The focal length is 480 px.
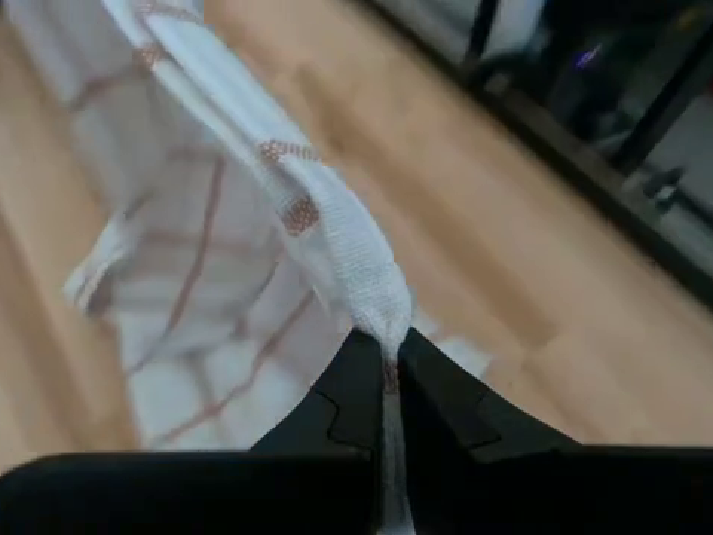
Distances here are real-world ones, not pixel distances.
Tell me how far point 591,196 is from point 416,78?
0.694 ft

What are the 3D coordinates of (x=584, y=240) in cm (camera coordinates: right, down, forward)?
(19.3, -2.3, 41.1)

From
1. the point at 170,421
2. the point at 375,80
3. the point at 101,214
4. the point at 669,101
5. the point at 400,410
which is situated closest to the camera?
the point at 400,410

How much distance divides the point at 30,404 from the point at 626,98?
3.970 ft

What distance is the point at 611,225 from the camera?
0.419 m

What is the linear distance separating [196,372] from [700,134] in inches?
70.46

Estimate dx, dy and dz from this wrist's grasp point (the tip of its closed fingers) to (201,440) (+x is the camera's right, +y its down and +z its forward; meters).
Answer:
(-0.108, 0.093, 0.198)

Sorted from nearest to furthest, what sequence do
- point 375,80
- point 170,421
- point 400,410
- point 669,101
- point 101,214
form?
point 400,410 → point 170,421 → point 101,214 → point 375,80 → point 669,101

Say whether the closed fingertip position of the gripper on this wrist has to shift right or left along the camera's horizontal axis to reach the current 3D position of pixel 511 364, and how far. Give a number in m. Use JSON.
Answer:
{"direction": "right", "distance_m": 0.106}

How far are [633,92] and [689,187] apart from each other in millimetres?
590

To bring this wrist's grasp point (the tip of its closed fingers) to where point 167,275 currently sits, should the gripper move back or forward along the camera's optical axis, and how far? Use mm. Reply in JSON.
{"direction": "forward", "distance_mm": 229}

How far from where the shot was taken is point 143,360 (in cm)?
33.4

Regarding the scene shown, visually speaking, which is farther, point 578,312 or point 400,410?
point 578,312

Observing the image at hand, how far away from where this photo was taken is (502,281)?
1.271 ft

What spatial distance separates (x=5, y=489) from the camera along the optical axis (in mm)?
33

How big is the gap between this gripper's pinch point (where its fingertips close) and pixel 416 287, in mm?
275

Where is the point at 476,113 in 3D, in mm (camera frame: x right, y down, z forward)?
(118, -153, 480)

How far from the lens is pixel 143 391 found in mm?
324

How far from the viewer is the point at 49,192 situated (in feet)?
1.353

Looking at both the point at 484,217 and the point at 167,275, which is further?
the point at 484,217

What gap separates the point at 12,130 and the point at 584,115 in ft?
3.432

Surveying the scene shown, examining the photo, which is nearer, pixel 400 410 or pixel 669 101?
pixel 400 410

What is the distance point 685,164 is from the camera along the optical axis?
1485 mm

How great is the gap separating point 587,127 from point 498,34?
0.773 meters

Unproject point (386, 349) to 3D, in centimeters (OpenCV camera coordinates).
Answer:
(0.6, 1.6, 9.3)

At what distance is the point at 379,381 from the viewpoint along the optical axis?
0.078 metres

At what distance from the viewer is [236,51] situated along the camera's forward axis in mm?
515
